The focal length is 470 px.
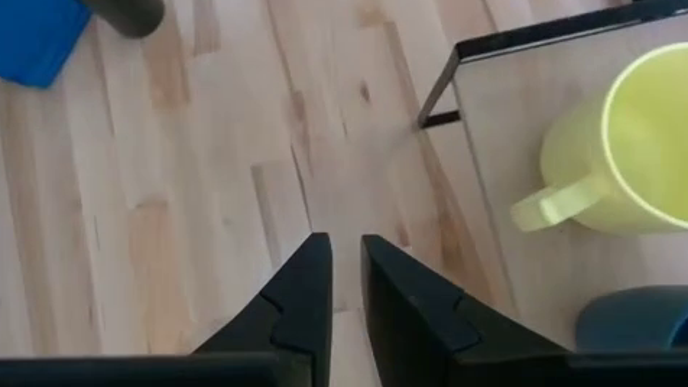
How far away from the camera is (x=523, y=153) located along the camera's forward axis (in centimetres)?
30.8

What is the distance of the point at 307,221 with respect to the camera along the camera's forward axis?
0.455 m

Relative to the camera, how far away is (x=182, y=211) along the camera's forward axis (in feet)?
1.502

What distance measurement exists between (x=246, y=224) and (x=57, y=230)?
0.640 ft

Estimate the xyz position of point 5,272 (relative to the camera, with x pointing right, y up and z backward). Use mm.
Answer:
(-342, -80, -454)

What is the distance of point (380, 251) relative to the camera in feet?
0.318

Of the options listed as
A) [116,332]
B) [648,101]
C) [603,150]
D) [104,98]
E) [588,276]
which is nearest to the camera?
[603,150]

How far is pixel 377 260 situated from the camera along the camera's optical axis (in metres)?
0.093

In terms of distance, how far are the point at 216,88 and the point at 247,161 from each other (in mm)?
84

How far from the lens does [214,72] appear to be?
1.560ft

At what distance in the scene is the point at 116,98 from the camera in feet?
1.556

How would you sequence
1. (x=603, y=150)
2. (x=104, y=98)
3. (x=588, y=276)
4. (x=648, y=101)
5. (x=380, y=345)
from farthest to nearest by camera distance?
(x=104, y=98)
(x=588, y=276)
(x=648, y=101)
(x=603, y=150)
(x=380, y=345)

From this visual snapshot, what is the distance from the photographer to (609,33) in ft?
1.042

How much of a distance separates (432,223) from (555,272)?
0.532ft

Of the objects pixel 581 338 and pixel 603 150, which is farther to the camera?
pixel 581 338

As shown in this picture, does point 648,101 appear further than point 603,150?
Yes

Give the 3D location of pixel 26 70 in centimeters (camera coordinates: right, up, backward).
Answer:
(-33.3, 12.9, -46.4)

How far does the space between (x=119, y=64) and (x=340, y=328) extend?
0.353 metres

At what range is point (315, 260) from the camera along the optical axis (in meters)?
0.089

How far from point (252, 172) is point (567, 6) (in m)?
0.353

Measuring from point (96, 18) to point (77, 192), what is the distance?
19.2 centimetres

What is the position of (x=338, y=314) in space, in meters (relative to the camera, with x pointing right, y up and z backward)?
(-0.006, -0.111, -0.443)

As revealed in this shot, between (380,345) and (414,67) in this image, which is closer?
(380,345)
